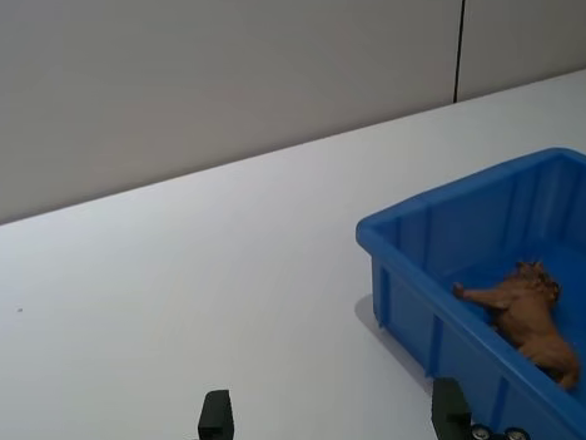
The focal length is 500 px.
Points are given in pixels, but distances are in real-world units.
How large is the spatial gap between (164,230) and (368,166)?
0.676ft

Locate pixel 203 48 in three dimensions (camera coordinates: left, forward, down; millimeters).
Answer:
(83, 466, -160)

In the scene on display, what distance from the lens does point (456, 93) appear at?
0.613m

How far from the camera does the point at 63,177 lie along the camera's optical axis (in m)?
0.470

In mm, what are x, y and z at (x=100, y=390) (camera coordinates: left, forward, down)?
(114, 292, 101)

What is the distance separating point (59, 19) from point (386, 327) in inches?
13.95

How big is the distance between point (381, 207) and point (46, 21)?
1.033 ft

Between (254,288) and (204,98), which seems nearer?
(254,288)

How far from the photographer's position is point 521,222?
351 mm

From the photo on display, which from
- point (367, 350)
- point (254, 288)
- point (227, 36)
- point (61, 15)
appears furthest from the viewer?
point (227, 36)

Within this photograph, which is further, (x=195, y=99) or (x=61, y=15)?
(x=195, y=99)

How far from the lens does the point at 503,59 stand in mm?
614

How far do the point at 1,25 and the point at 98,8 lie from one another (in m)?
0.074

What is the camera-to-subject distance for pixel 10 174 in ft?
1.476

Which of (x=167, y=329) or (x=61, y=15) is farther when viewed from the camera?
(x=61, y=15)

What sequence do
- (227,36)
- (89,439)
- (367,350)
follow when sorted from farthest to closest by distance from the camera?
(227,36) → (367,350) → (89,439)

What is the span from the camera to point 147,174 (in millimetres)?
501

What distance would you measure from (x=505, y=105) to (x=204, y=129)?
13.91 inches

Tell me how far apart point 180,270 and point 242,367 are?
0.360ft

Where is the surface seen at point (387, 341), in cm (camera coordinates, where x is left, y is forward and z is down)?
(-5.9, 30.5, 7.6)

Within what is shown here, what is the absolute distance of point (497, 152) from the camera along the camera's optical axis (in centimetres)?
49.1

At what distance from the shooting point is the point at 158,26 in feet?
1.449

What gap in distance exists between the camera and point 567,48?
2.115 feet
